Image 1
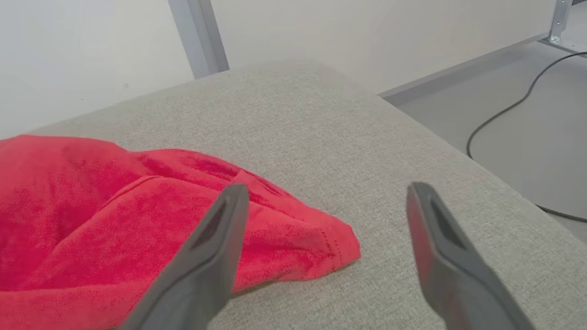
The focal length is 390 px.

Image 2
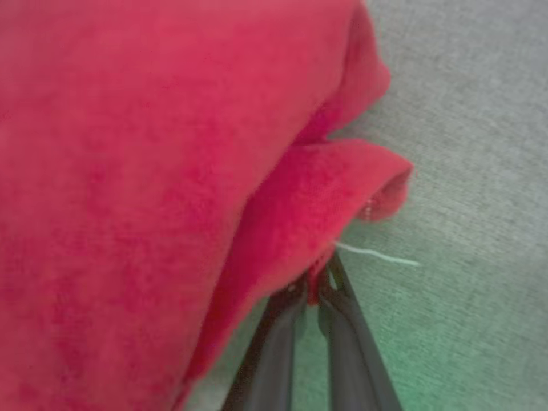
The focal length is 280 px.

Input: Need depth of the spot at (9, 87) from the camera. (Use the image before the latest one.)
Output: about 54.2cm
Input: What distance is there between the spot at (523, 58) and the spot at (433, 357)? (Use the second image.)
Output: about 14.2cm
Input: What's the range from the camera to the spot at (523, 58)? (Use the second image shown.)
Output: about 11.7cm
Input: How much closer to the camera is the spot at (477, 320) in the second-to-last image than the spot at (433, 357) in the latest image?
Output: 3.5cm
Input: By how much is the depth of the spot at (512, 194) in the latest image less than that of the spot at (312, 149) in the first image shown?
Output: 21.2cm
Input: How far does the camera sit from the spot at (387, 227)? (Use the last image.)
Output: about 11.2cm
